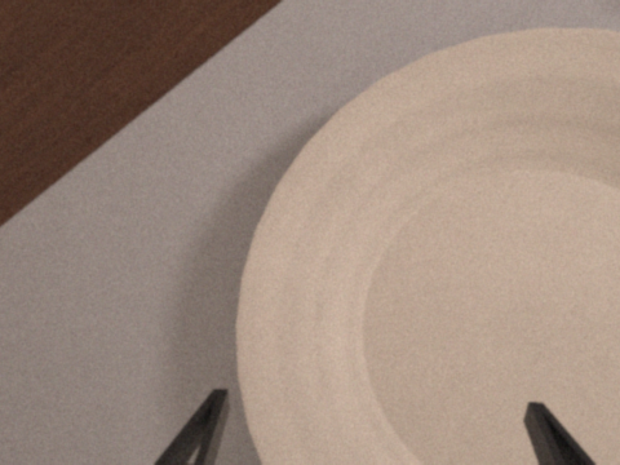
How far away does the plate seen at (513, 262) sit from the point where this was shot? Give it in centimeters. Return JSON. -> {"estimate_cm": 21.7}
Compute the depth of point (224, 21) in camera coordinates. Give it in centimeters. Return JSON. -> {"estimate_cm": 120.8}
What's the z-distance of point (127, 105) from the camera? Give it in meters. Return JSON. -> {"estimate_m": 1.272}
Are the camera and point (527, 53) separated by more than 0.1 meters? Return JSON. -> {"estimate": true}
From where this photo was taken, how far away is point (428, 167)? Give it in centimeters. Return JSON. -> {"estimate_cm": 22.6}
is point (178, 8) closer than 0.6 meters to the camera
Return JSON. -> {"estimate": false}
